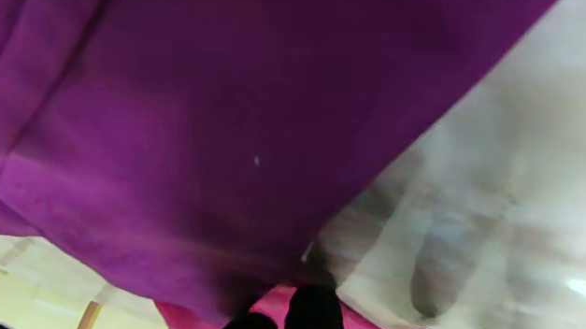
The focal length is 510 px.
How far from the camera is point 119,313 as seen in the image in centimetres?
40.7

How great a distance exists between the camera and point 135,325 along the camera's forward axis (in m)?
0.40

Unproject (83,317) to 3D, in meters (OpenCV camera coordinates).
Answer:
(-0.170, 0.124, 0.405)

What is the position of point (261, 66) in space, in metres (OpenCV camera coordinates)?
(-0.005, -0.017, 0.090)

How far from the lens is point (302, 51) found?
85 millimetres

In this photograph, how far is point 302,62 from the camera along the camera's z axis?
3.41 inches

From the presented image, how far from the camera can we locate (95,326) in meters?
0.40

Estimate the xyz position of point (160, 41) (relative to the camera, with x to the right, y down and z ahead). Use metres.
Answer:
(-0.024, -0.022, 0.093)

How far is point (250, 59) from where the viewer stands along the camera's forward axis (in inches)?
3.53

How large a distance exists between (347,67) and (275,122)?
2.0 centimetres

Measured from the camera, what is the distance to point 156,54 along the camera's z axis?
0.314 ft

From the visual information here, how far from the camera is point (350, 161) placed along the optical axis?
0.10 metres

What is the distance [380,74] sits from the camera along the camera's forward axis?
8.4cm
